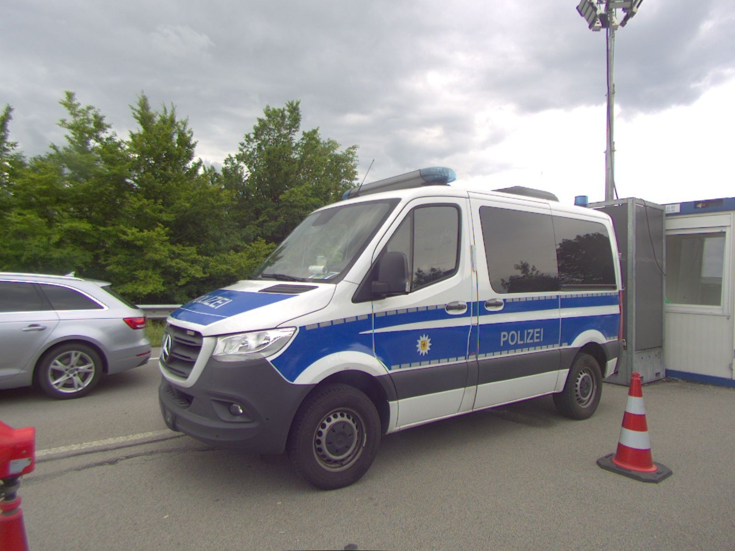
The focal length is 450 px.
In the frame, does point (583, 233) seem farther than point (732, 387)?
No

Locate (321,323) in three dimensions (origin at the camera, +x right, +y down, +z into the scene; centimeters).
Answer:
(-32, 32, 314)

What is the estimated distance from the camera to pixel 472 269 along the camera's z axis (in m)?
4.05

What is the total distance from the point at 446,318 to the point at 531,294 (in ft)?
4.11

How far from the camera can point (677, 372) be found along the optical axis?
758cm

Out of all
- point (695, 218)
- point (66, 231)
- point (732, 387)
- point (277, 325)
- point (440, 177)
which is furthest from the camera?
point (66, 231)

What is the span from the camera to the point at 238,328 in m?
2.96

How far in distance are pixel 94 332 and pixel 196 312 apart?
2948 millimetres

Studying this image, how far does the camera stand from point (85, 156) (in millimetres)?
13008

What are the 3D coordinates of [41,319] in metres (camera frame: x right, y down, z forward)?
(-3.71, 0.48, 4.93)

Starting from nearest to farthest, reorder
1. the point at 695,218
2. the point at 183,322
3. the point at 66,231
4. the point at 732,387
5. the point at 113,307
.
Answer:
the point at 183,322 → the point at 113,307 → the point at 732,387 → the point at 695,218 → the point at 66,231

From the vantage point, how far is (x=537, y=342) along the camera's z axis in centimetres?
457

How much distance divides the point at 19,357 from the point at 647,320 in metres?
8.66

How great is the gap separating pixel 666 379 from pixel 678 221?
2.45 metres

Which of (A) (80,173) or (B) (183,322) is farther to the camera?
(A) (80,173)

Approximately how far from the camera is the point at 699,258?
12.4 metres

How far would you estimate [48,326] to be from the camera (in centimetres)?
495

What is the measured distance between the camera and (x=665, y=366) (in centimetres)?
770

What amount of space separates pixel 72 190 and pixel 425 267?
13636 mm

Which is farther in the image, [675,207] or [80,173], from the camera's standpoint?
[80,173]

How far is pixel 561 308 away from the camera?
488 centimetres

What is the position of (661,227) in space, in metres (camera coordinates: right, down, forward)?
(4.89, -0.77, 7.85)

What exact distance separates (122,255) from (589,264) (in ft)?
43.8
